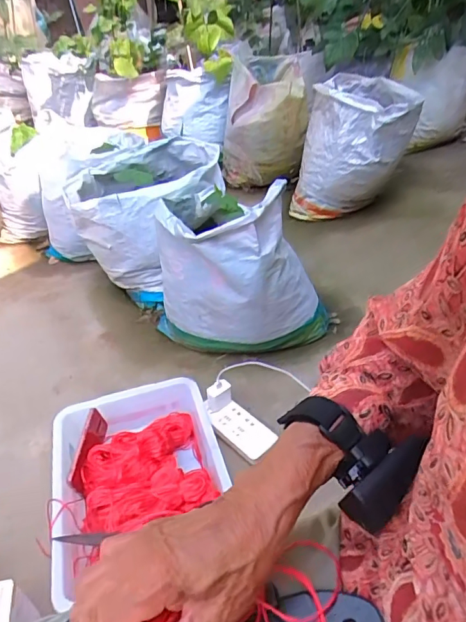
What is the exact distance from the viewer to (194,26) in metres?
2.071

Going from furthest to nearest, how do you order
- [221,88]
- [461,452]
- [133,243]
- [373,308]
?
1. [221,88]
2. [133,243]
3. [373,308]
4. [461,452]

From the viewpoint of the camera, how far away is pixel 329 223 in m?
1.820

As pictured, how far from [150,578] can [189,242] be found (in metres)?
0.791

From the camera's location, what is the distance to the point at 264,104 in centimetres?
185.2

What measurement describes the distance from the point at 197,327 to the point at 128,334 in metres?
0.282

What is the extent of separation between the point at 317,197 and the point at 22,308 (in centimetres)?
111.6

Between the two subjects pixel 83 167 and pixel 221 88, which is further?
pixel 221 88

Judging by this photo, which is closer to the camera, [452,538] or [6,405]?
[452,538]

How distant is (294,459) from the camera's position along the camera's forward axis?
31.5 centimetres

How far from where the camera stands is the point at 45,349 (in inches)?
51.85

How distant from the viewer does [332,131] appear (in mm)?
1659

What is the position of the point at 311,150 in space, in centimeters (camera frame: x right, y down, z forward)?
(29.6, -60.6, 175.4)

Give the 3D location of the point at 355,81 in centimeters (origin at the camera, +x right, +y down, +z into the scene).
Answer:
(46.9, -87.4, 177.7)

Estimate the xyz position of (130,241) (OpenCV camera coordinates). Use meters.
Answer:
(-0.291, -0.196, 1.323)

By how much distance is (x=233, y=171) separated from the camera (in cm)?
206.8

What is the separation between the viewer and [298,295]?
1162 mm

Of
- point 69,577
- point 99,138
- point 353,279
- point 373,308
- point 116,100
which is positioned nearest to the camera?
point 373,308

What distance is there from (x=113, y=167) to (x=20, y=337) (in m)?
0.582

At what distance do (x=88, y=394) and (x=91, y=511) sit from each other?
46.8cm

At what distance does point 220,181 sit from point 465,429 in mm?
1254

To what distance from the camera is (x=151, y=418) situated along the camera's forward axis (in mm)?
1069

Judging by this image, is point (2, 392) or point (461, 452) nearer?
point (461, 452)
